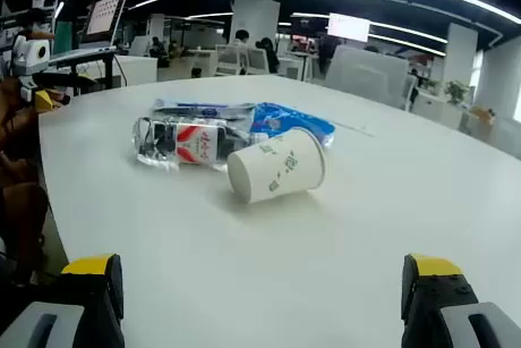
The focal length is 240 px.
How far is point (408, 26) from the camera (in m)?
3.980
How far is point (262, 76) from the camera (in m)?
1.208
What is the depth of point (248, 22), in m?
4.550
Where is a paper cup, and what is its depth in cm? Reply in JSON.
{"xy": [284, 164], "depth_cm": 22.7}
